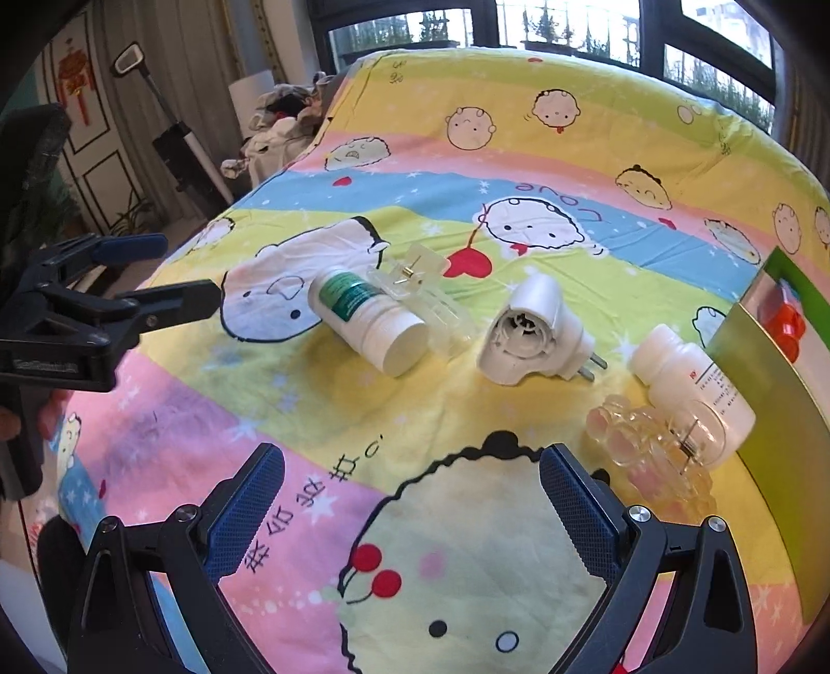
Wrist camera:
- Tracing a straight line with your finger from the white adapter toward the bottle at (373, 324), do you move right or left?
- Left
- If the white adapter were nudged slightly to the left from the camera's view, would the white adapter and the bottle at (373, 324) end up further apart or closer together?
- Closer together
